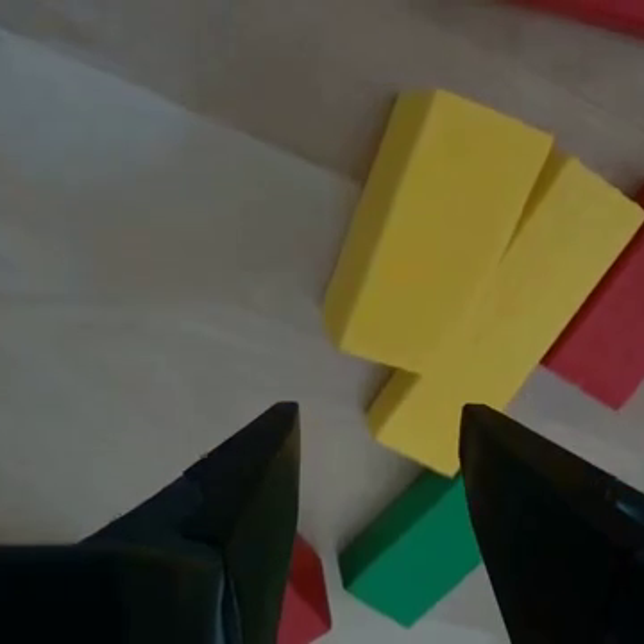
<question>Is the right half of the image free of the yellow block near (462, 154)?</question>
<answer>No</answer>
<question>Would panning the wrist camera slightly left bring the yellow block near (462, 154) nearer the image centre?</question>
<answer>No</answer>
